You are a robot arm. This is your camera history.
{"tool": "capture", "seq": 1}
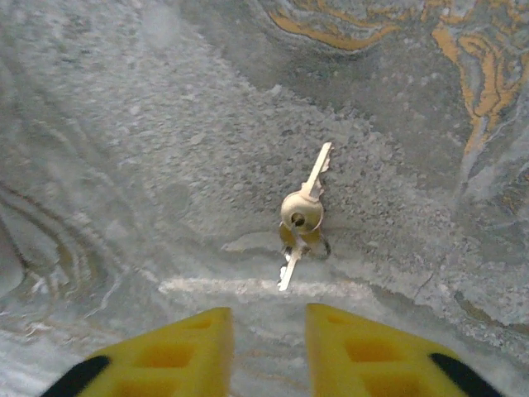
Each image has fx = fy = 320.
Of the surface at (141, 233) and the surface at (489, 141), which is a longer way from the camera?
the surface at (141, 233)
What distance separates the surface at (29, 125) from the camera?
about 114 millimeters
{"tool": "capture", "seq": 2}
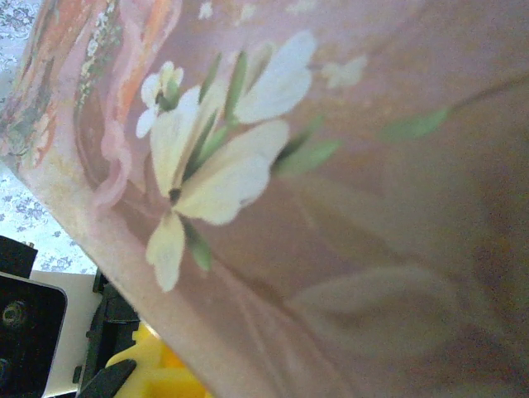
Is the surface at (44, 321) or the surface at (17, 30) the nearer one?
the surface at (44, 321)
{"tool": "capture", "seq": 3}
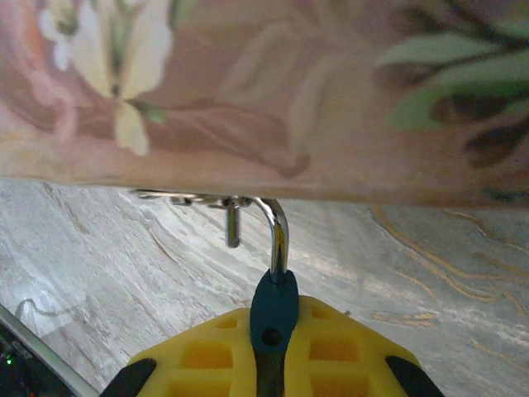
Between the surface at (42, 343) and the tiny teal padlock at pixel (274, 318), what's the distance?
about 400 millimeters
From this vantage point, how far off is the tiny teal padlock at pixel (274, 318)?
about 77 millimeters
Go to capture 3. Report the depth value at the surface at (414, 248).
about 114 millimeters
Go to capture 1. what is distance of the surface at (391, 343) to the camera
about 69 millimeters
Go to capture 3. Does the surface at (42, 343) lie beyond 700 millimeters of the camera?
no
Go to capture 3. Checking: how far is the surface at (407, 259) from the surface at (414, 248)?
about 5 millimeters
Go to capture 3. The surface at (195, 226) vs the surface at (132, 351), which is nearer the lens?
the surface at (195, 226)
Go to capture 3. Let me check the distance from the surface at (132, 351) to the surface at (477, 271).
about 240 millimeters
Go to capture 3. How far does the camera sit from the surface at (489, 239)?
about 101 millimeters
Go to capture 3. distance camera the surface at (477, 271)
about 105 millimeters
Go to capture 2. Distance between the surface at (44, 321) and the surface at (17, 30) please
about 550 millimeters
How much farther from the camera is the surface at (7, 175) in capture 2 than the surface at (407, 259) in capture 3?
399 millimeters
